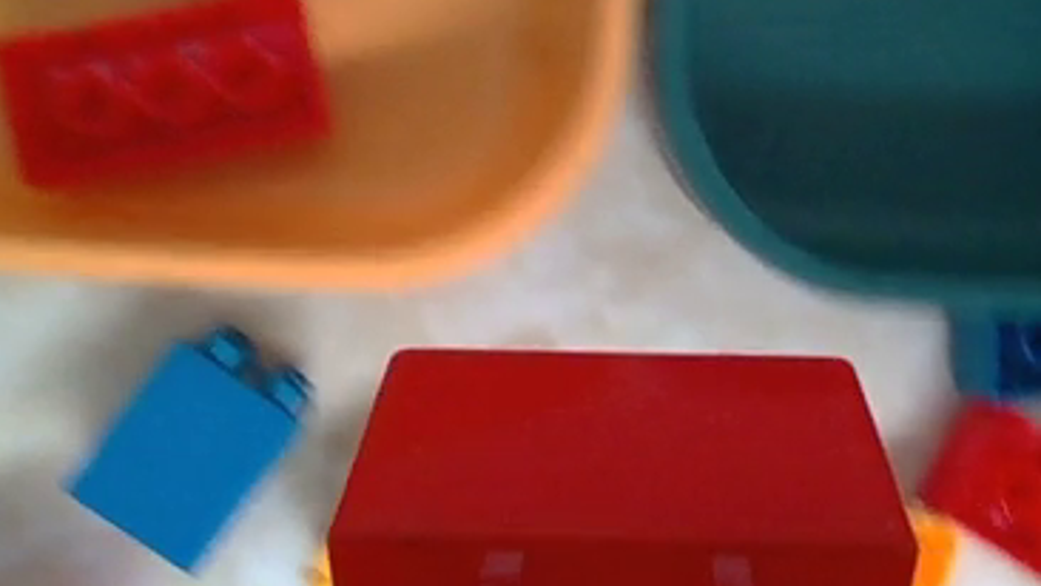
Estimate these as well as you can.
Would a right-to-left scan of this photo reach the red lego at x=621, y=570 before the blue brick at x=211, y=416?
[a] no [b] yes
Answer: [b]
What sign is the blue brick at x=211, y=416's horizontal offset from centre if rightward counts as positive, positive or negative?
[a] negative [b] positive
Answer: [a]
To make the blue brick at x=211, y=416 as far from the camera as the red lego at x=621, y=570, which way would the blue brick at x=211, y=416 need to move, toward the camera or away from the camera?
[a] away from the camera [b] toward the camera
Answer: [b]
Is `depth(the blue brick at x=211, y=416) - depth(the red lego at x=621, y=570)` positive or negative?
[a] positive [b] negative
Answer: [a]
